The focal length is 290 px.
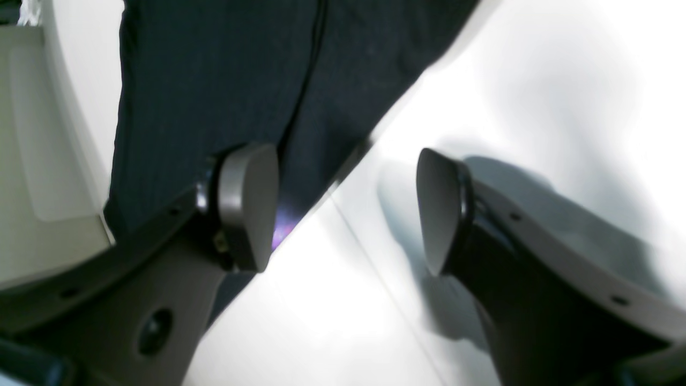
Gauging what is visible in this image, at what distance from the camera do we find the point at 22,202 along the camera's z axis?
1.897ft

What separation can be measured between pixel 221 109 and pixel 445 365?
25.5 centimetres

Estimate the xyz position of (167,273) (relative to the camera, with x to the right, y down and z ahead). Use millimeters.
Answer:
(-41, 19, 68)

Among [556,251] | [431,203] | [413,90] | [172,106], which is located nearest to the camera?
[556,251]

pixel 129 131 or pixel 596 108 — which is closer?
pixel 596 108

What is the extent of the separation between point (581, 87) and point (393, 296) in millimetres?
134

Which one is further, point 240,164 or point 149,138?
point 149,138

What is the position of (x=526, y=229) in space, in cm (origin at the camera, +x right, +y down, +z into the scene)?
(4.3, 0.9, 7.0)

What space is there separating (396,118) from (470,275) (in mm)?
96

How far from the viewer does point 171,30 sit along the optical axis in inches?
11.76

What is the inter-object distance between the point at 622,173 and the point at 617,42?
45mm

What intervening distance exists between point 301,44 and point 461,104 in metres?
0.112

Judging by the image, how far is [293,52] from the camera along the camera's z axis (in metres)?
0.193

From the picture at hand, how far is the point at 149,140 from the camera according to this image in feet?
1.263

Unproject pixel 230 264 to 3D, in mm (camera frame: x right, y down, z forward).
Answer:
(-36, 23, 94)

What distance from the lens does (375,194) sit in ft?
0.558

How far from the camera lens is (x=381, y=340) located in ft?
0.609

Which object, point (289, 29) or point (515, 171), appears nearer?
point (515, 171)

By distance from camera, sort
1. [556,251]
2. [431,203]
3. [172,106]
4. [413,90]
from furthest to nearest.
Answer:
[172,106] > [413,90] > [431,203] > [556,251]

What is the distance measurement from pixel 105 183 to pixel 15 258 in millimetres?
207

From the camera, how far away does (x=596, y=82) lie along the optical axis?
4.06 inches

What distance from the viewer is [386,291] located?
17.8 cm

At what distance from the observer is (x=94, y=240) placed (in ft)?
2.039
